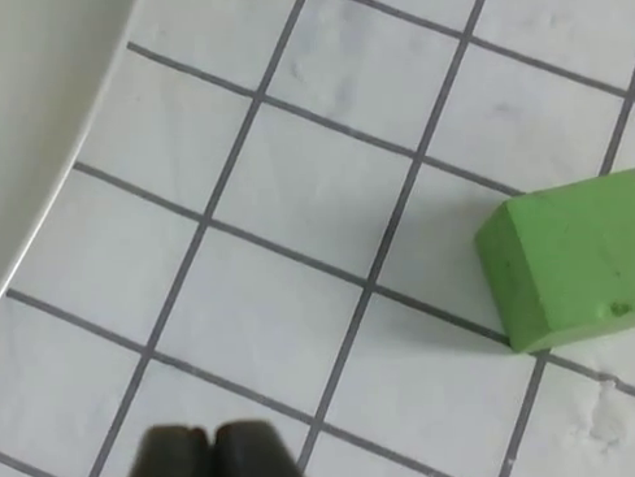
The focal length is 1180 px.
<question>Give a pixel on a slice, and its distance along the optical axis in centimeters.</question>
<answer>Not in the image</answer>
<question>Can you see a green cube?</question>
<answer>Yes</answer>
<question>please estimate depth for the spot at (594, 238)
I need it in centimeters.</question>
<answer>29.7 centimeters</answer>
